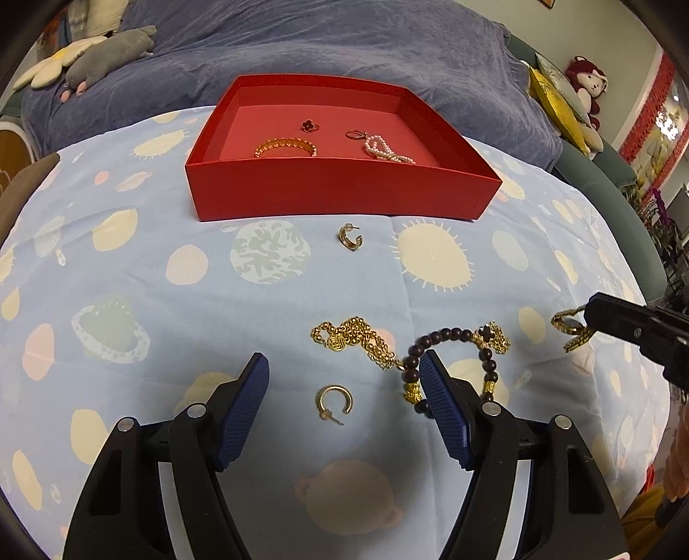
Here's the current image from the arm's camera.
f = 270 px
The camera's distance to the point at (172,480) comes out to 3 in.
Seen from the camera, the point at (248,462) lies at a depth of 4 in.
Along the camera's viewing axis, the point at (344,147) is 10 in out.
The image puts the point at (420,242) at a depth of 8 in.
Between the point at (360,68) and the point at (323,96), the one that lies farther from the camera is the point at (360,68).
